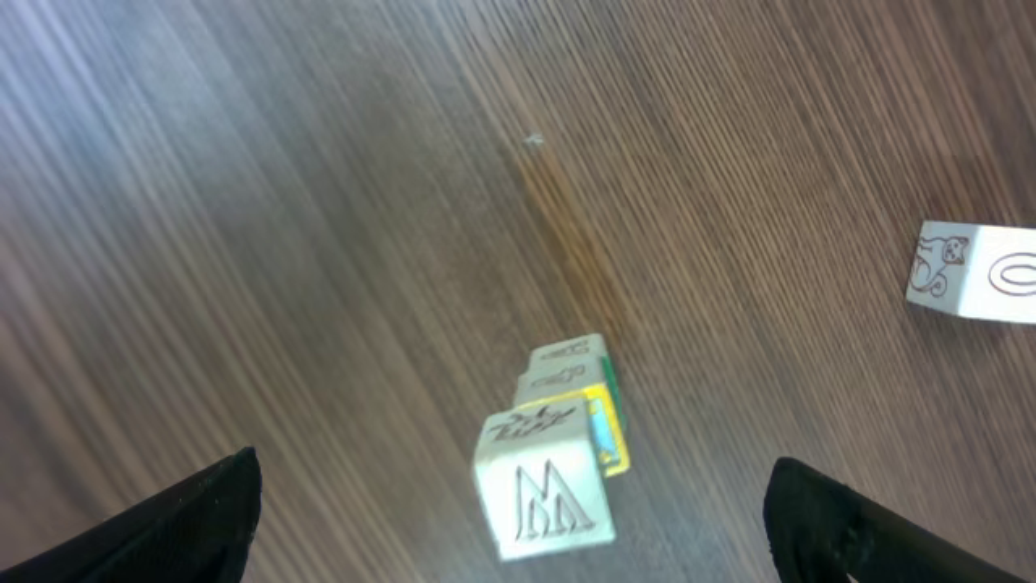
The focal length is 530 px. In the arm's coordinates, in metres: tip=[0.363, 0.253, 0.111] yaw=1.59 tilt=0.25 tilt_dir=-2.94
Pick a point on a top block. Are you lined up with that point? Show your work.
Top block: at (973, 269)
Spot straight below the gripper: (527, 321)
Gap right in the image ≈ 0.146 m
Gap up in the image ≈ 0.029 m
Image right, in the arm's axes = (cos(yaw), sin(yaw)) = (cos(1.59), sin(1.59)) = (-0.019, 1.000)
Image up, in the arm's axes = (-sin(yaw), cos(yaw)) = (-1.000, -0.019)
Move = gap right × image right + gap up × image up = 0.146 × (-0.019, 1.000) + 0.029 × (-1.000, -0.019) = (-0.032, 0.145) m
Target = tip + move = (0.363, 0.253) + (-0.032, 0.145) = (0.331, 0.398) m
Distance to move = √((-0.032)² + 0.145²) = 0.148 m
Lined up (within 0.02 m)? 0.148 ≥ 0.02, so no
